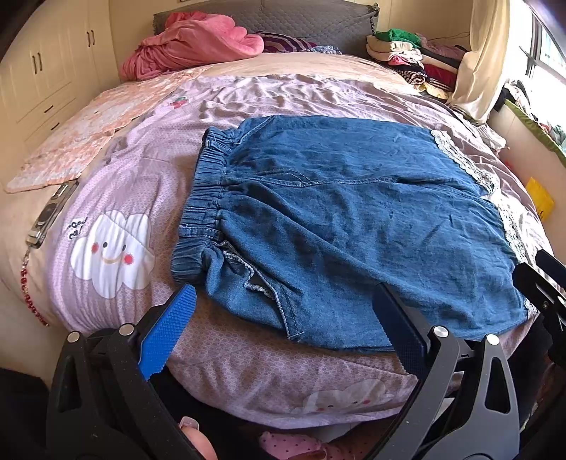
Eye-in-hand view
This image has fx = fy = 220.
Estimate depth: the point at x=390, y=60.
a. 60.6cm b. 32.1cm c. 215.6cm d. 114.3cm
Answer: d.
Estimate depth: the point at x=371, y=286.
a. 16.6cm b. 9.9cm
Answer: a.
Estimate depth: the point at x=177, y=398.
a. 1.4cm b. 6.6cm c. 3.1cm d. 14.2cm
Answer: d.
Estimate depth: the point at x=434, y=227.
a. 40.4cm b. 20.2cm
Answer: b.
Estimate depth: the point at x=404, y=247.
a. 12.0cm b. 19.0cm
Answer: b.
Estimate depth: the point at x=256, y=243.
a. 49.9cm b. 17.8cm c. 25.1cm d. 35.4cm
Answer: b.
